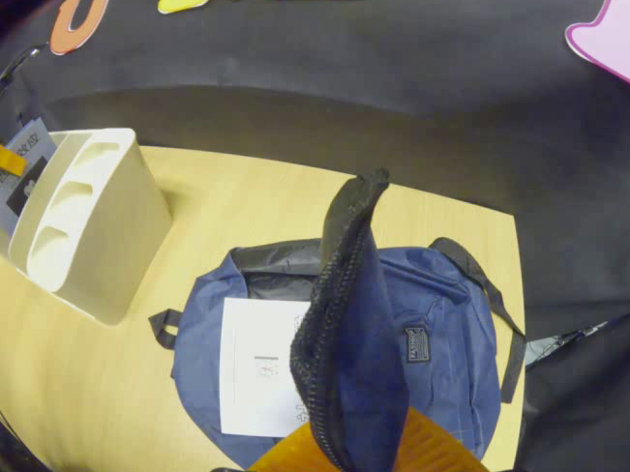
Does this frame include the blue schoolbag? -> Yes
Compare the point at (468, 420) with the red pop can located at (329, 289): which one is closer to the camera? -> I don't see any red pop can in this image.
